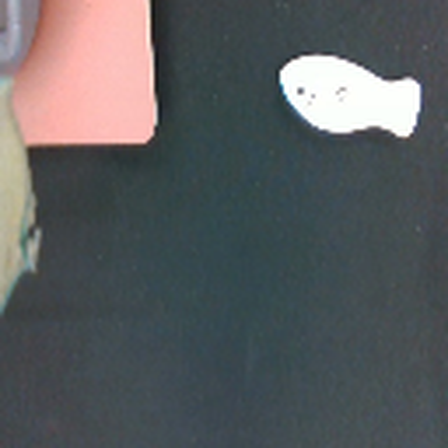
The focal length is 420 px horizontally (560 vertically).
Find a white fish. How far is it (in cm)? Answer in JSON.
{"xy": [351, 96], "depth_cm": 28.6}
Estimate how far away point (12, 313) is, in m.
0.337
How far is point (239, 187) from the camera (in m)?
0.310
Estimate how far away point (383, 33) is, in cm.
28.0
